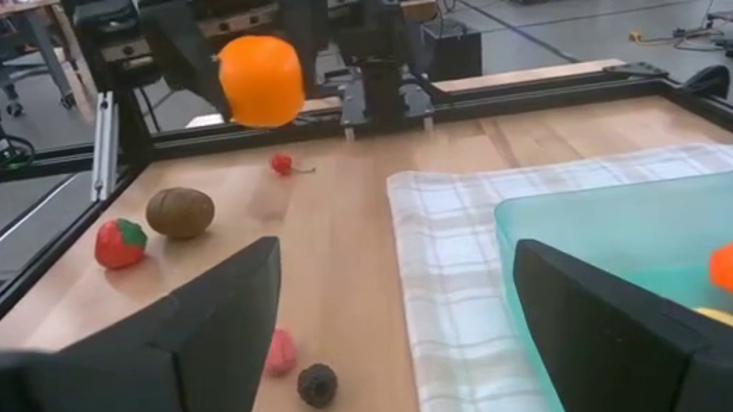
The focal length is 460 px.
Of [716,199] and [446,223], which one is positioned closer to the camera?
[716,199]

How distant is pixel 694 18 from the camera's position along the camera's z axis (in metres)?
3.663

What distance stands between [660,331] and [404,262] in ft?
0.972

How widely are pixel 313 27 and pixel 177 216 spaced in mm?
237

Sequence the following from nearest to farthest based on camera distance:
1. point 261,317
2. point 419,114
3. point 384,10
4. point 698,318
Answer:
point 698,318, point 261,317, point 384,10, point 419,114

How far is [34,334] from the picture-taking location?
0.358 m

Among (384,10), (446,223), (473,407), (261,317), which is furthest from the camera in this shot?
(384,10)

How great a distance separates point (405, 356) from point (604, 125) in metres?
0.410

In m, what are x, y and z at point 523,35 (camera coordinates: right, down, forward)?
(1.426, -1.550, 4.064)

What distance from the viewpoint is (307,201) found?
19.15 inches

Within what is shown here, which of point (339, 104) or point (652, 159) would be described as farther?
point (339, 104)

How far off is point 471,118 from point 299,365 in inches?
16.85

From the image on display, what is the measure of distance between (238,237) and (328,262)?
10.8cm

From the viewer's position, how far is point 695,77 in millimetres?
552

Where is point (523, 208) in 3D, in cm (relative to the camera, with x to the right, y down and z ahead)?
(10.1, 0.1, 29.4)

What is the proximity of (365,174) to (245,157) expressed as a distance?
0.186m

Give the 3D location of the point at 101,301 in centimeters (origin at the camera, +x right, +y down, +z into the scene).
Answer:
(-22.4, 8.1, 38.1)

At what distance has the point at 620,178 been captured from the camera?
42.4cm

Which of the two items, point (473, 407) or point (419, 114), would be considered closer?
point (473, 407)

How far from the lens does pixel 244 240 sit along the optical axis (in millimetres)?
435

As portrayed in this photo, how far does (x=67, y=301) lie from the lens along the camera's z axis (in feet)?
1.271

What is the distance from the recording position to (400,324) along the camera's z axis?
317 millimetres

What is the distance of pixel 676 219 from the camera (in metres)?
0.305
